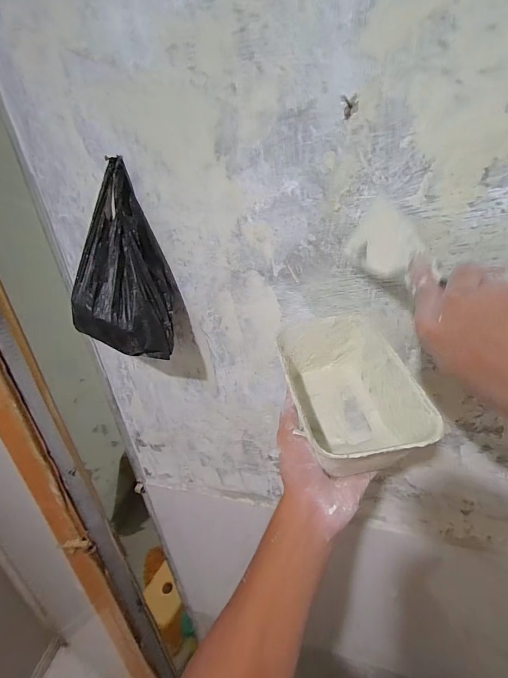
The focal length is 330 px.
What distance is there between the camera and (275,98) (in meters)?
0.34

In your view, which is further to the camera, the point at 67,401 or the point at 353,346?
the point at 67,401

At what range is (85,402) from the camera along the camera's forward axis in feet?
5.40

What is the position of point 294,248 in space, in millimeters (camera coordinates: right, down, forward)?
(49, -110, 404)

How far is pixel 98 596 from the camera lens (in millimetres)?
716

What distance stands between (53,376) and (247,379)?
1250 millimetres

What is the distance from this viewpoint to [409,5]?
0.931 feet

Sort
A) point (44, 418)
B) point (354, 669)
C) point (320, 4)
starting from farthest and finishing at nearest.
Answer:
point (354, 669), point (44, 418), point (320, 4)

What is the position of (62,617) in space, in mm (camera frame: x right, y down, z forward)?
(-822, 1199, 1433)

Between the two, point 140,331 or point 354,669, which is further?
point 354,669

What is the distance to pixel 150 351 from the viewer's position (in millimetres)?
419

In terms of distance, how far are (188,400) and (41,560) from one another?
1425 millimetres

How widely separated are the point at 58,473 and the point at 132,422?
0.473 feet

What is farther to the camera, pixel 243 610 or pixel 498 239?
pixel 498 239

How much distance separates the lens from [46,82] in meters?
0.41

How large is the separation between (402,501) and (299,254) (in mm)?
415

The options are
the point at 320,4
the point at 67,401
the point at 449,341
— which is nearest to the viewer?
the point at 449,341

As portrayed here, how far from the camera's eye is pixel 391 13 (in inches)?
11.38

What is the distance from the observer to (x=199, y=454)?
0.62 meters

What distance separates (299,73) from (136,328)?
32.2 centimetres

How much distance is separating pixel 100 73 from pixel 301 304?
0.36 meters

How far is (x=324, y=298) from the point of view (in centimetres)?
41.9

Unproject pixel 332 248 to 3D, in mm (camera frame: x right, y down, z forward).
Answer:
(92, -106, 391)
